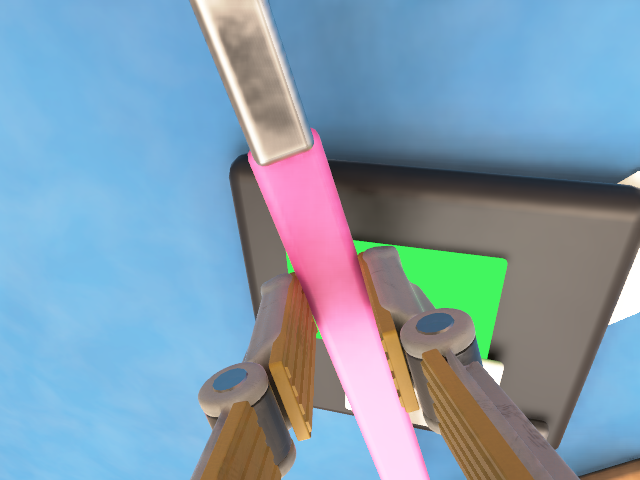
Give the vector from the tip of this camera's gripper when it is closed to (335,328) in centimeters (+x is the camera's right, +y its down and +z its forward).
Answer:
(0.0, 0.8, 2.2)

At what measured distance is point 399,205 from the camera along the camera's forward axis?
0.669 feet

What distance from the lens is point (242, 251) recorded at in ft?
0.809

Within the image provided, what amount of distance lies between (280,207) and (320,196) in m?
0.013

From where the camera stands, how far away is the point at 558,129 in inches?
7.54

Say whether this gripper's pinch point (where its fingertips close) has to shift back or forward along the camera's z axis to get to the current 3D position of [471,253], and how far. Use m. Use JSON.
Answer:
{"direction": "forward", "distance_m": 0.038}

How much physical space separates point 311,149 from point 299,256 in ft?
0.121

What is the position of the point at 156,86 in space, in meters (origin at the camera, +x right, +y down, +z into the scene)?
(-0.067, -0.063, 0.220)

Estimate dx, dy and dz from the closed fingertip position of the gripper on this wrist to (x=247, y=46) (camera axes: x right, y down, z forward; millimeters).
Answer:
(-24, -72, -38)

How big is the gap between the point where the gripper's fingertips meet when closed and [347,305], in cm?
1.7

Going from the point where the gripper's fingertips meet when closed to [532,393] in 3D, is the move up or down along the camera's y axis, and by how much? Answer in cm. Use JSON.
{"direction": "down", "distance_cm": 4.7}

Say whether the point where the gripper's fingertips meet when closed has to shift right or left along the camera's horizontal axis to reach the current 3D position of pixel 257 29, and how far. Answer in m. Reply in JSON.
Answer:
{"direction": "left", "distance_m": 0.021}

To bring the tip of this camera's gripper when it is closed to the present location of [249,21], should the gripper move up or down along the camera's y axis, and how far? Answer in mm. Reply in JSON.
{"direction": "up", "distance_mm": 77}

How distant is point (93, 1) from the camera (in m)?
0.204

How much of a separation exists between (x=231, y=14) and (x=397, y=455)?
0.639 ft

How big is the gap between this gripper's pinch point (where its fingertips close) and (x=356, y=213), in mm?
54

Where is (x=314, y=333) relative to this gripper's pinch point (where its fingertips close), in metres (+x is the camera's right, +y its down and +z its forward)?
(-0.008, 0.008, 0.011)

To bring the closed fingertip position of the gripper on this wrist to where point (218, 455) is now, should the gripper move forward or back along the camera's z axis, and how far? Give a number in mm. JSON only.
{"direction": "back", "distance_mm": 66}

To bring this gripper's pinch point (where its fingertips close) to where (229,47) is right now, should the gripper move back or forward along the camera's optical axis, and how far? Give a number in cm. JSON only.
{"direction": "back", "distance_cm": 3.9}

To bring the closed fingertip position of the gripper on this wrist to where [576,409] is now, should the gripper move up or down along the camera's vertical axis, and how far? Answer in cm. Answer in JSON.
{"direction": "down", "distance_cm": 6.5}
